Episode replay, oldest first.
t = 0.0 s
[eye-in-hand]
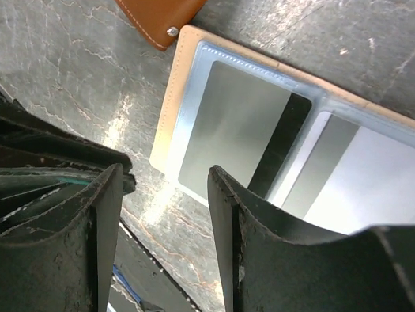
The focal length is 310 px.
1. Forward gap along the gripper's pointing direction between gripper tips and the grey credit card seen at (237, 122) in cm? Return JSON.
{"answer_cm": 3.1}
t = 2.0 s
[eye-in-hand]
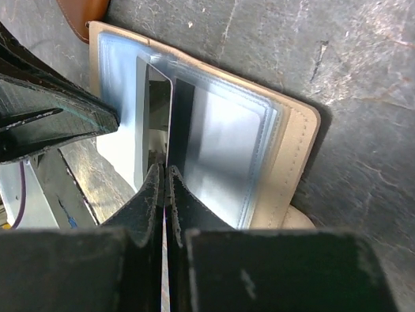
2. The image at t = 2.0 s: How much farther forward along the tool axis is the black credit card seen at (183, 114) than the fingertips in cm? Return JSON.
{"answer_cm": 2.5}
